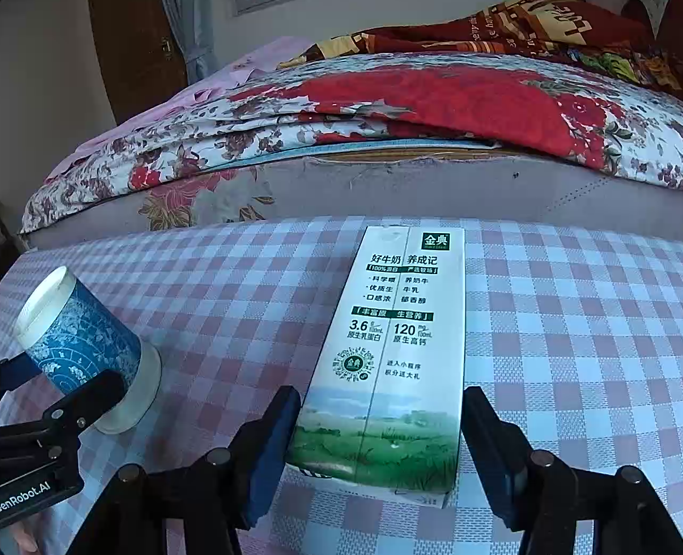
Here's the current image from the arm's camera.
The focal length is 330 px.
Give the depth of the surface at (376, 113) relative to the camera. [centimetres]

Close to 26.3 cm.

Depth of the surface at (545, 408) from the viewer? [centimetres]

It's about 11.4 cm away.

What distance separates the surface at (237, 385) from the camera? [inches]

Roughly 6.3 in.

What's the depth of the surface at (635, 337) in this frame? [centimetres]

Roughly 12.2 cm from the viewpoint.

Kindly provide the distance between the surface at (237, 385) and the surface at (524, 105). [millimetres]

Somewhere around 319 mm.

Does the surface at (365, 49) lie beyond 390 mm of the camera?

Yes.

